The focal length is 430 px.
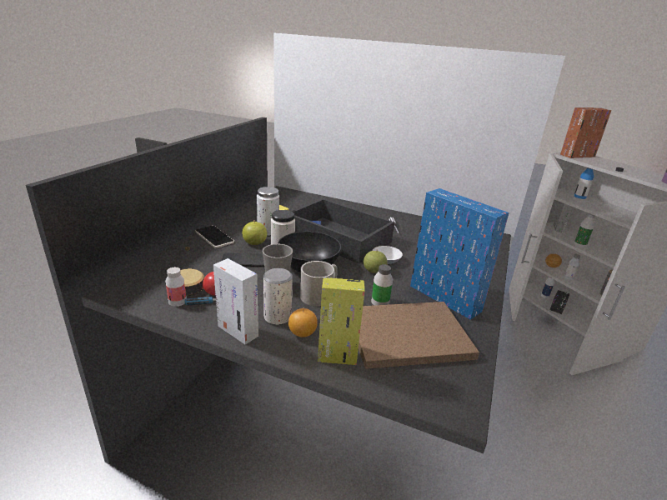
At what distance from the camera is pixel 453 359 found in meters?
0.932

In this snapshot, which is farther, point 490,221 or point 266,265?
point 266,265

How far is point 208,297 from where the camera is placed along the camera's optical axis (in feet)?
3.495

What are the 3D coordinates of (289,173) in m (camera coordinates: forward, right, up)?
(1.817, -0.186, 0.324)

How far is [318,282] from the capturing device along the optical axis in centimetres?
105.6

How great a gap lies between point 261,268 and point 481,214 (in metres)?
0.620

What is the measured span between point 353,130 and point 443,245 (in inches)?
29.11

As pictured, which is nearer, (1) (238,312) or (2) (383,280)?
(1) (238,312)

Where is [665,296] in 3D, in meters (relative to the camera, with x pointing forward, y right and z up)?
(1.902, 1.476, -0.206)

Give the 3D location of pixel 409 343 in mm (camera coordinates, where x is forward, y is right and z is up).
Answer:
(947, 169, -208)

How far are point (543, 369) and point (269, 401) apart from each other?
47.46 inches

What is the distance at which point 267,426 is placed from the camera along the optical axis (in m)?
1.547

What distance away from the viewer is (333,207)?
153.3cm

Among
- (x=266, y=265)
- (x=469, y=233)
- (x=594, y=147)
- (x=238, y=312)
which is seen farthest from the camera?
(x=594, y=147)

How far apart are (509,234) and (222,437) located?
125.1 cm

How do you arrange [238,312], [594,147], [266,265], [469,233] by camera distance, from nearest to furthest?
1. [238,312]
2. [469,233]
3. [266,265]
4. [594,147]

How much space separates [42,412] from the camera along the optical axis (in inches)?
60.60

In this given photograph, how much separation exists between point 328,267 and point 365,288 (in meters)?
0.133

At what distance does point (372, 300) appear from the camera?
111.3cm

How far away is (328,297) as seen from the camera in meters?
0.831

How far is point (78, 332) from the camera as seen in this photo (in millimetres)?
1150

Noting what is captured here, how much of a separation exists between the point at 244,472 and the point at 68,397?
2.500 ft

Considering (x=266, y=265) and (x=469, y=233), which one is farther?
(x=266, y=265)
